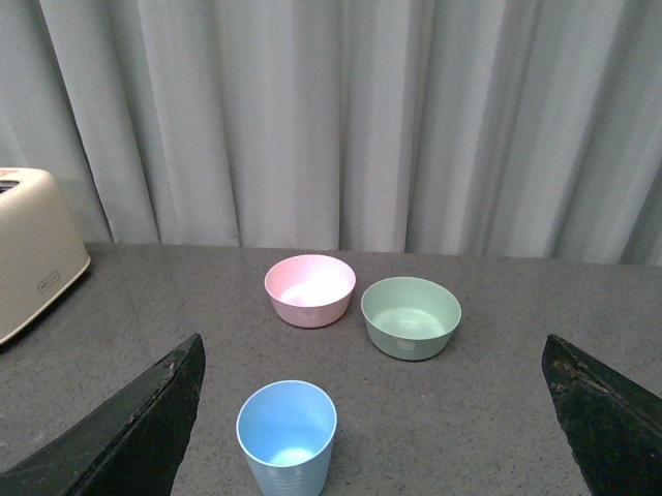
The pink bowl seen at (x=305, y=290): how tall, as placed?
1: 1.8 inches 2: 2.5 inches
1
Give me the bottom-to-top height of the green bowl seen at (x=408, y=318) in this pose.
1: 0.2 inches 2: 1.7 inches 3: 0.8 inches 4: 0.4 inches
2
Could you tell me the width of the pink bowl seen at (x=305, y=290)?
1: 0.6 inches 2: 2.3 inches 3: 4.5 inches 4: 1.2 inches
3
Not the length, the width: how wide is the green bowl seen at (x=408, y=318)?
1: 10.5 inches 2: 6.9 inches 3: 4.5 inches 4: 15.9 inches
3
